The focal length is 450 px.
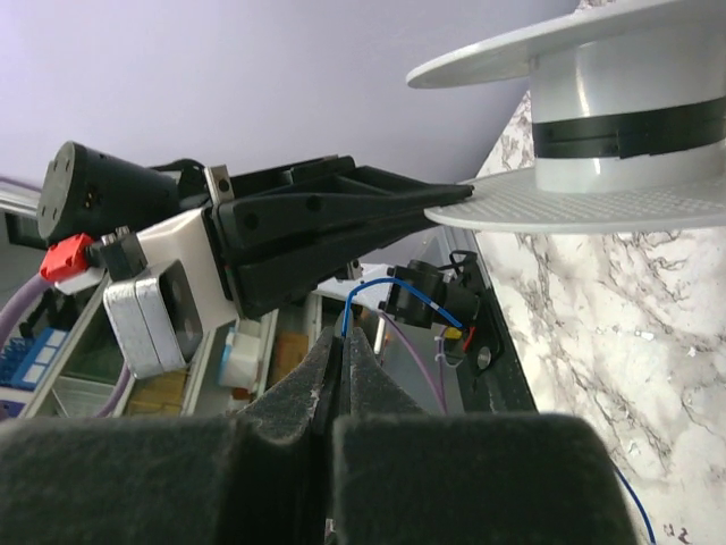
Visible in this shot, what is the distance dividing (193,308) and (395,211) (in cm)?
10.7

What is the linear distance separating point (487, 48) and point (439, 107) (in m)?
0.644

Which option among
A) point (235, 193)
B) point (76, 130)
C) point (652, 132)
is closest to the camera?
point (652, 132)

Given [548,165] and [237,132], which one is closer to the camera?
[548,165]

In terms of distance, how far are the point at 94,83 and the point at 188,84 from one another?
0.148 metres

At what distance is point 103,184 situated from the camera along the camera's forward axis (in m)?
0.235

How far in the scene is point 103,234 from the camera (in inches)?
9.34

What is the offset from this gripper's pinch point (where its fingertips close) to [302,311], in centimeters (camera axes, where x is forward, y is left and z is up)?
(303.3, 45.2, -23.7)

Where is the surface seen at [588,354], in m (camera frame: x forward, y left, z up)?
(0.441, -0.221, -0.079)

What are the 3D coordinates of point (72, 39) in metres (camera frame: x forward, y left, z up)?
(0.654, 0.439, 0.352)

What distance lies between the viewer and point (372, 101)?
29.12 inches

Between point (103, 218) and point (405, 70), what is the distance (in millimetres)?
593

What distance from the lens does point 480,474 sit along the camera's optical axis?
0.031 m

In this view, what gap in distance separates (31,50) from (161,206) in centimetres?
63.5

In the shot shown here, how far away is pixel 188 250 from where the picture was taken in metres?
0.210

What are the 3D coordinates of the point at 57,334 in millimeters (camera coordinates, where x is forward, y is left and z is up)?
(2169, 1526, -289)

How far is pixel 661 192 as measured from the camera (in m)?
0.170

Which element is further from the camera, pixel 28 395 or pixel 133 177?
pixel 28 395

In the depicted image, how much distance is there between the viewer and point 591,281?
0.462 metres

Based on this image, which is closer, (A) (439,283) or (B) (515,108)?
(A) (439,283)

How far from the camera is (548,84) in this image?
193 mm

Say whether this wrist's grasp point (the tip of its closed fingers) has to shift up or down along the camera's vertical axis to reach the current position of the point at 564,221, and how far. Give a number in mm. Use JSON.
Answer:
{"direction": "up", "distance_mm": 38}

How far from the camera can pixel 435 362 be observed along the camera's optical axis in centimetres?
75.1

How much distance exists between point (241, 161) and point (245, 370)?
6.110 feet

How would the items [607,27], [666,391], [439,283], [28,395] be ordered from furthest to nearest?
[28,395] > [439,283] > [666,391] > [607,27]

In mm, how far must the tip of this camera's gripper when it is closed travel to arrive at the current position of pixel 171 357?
79

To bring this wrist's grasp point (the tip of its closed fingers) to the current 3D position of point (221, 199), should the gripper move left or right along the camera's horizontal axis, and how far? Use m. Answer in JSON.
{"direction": "left", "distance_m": 0.064}
